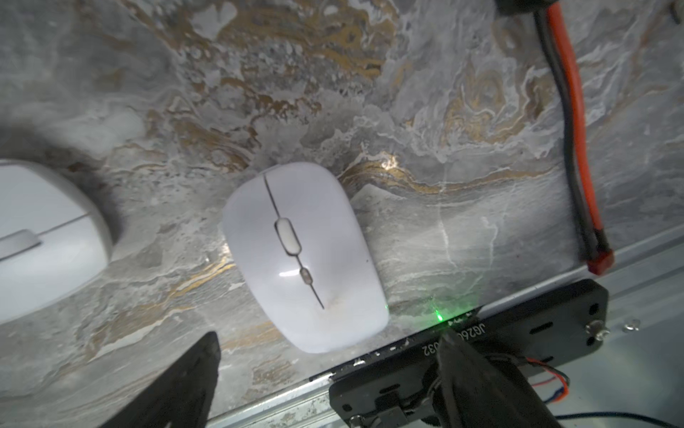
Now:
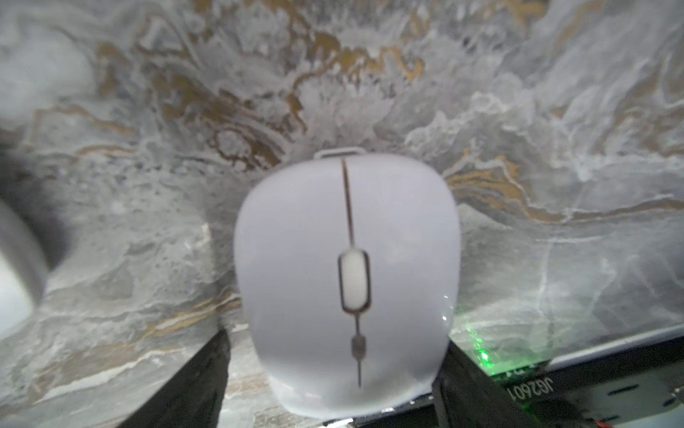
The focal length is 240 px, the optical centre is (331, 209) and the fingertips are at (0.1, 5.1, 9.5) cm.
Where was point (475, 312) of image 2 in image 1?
[403, 266]
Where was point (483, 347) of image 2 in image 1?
[420, 297]
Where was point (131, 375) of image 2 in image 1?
[159, 332]
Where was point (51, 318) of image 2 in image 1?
[108, 284]
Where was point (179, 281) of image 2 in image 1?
[191, 250]
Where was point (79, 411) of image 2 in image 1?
[119, 369]
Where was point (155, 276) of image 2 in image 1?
[176, 248]
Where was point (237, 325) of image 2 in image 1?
[232, 284]
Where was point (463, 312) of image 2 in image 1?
[394, 265]
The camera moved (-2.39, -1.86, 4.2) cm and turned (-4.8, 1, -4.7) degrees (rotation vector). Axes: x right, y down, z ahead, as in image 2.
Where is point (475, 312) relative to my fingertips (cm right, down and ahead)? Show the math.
Same point in image 1: (403, 266)
Lens distortion: small
With the camera's turn undone = (403, 266) rotated by (4.8, -1, 4.7) degrees = (393, 250)
Disparity in x = 393 − 475 = -82 px
Pixels from centre = 393 − 331 = 62 px
Depth = (focal length × move right − pixels from centre × move ahead) / disparity = (240 × (-2.39) − 62 × 4.2) / (-82) = (-573.6 − 260.4) / (-82) = -834 / (-82) = 10.2 cm
Right of the camera ≈ 6.2 cm
Down from the camera ≈ 4.1 cm
From the fingertips = (right, down, depth) − fingertips = (6.2, 4.1, 10.2) − (0.1, 5.1, 9.5) = (6.1, -1.0, 0.7) cm
Between the fingers? no
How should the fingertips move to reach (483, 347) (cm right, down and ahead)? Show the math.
Same point in image 1: (420, 297)
Lens distortion: small
With the camera's turn undone = (420, 297) rotated by (4.8, -1, 4.7) degrees = (406, 281)
Disparity in x = 406 − 483 = -77 px
Pixels from centre = 406 − 331 = 75 px
Depth = (focal length × move right − pixels from centre × move ahead) / disparity = (240 × (-2.39) − 75 × 4.2) / (-77) = (-573.6 − 315) / (-77) = -888.6 / (-77) = 11.5 cm
Right of the camera ≈ 7.3 cm
Down from the camera ≈ 6.2 cm
From the fingertips = (right, down, depth) − fingertips = (7.3, 6.2, 11.5) − (0.1, 5.1, 9.5) = (7.2, 1.1, 2.0) cm
Between the fingers? no
